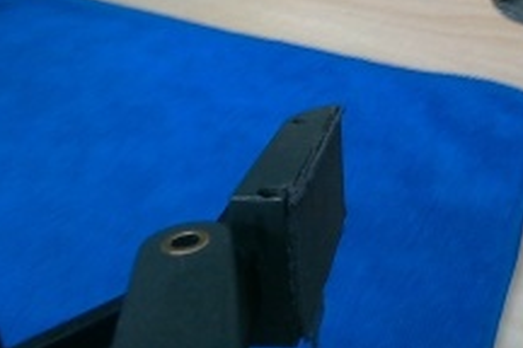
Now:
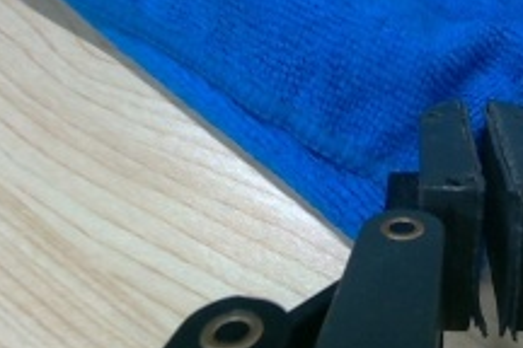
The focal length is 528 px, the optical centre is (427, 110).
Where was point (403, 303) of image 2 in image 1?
on the gripper
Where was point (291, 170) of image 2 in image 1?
out of view
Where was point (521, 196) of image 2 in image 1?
on the gripper
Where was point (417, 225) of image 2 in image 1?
on the gripper
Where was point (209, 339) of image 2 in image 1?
on the gripper
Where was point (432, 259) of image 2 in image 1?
on the gripper
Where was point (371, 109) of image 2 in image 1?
out of view
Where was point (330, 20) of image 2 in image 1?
out of view
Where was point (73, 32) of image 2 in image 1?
out of view
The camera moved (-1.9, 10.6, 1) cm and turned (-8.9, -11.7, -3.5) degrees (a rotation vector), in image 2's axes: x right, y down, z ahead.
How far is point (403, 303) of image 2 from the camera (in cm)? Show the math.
Same point in image 1: it moves with the camera, so can't triangulate
Depth ≈ 5.5 cm
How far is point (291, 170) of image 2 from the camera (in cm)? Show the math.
Same point in image 1: out of view, so can't triangulate
Depth ≈ 12.0 cm
